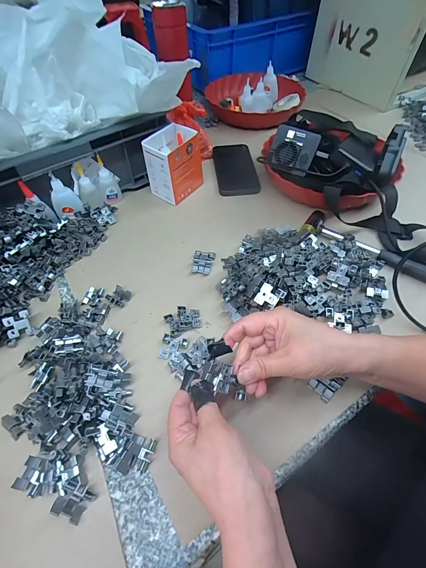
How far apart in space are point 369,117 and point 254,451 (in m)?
0.842

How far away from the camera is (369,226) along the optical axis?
465mm

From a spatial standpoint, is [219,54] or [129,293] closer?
[129,293]

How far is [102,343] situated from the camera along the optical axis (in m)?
0.345

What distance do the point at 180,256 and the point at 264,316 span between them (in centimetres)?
22.0

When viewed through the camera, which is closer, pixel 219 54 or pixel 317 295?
pixel 317 295

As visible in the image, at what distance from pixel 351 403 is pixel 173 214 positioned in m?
0.400

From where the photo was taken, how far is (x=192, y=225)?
0.502 meters

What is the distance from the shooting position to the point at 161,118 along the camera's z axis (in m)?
0.490

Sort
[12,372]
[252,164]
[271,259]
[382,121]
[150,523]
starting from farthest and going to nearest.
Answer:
[382,121] → [252,164] → [271,259] → [12,372] → [150,523]

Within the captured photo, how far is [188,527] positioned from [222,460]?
0.106m

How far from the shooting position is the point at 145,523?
10.09 inches

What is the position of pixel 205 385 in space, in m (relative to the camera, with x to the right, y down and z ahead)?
(-0.008, 0.097, 0.269)

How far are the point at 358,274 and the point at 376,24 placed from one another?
0.710 metres

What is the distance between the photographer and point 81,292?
40.6 cm

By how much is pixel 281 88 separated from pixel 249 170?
0.370 metres

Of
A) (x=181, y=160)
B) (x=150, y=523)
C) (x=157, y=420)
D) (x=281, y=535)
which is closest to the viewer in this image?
(x=281, y=535)

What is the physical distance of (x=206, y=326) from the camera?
37.3 centimetres

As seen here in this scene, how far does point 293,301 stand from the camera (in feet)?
1.209

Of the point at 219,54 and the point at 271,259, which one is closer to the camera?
the point at 271,259

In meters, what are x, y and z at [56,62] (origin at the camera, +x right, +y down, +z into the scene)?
(-0.209, -0.297, 0.377)

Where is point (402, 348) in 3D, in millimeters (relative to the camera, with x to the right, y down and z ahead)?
(184, 63, 273)

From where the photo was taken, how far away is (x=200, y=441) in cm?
22.6
